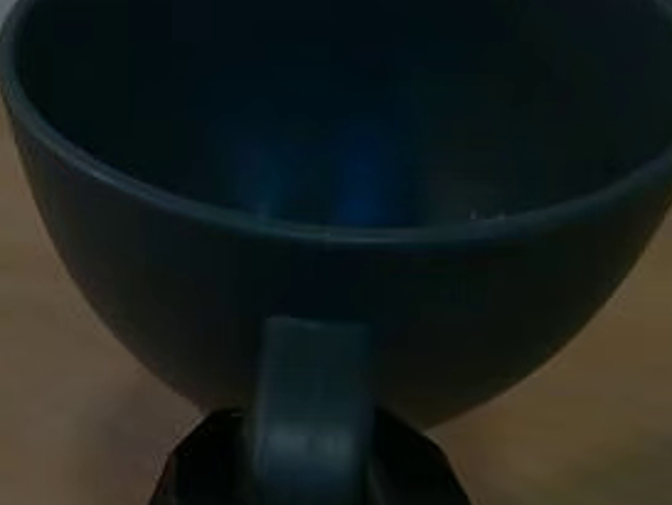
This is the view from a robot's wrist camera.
- closer one (the spot at pixel (156, 323), the spot at pixel (306, 432)): spot at pixel (306, 432)
- closer one (the spot at pixel (230, 237), the spot at pixel (318, 1)): spot at pixel (230, 237)
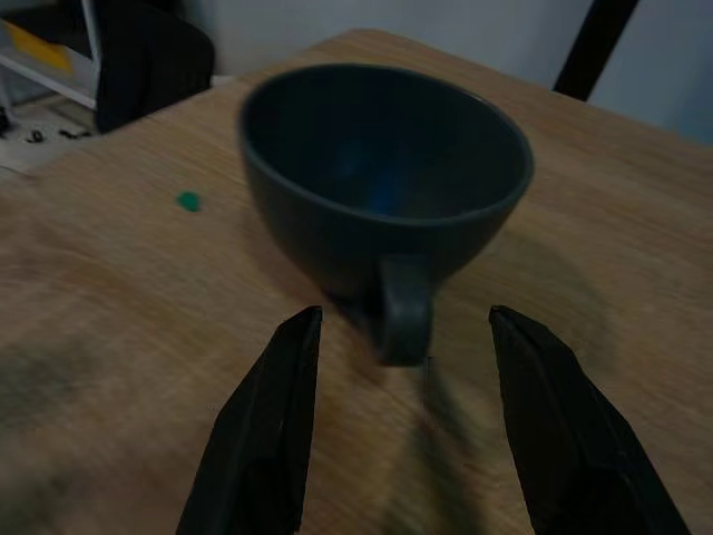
- closer one (the spot at pixel (213, 254), the spot at pixel (386, 259)): spot at pixel (386, 259)
- closer one (the spot at pixel (363, 379), the spot at pixel (679, 249)): spot at pixel (363, 379)
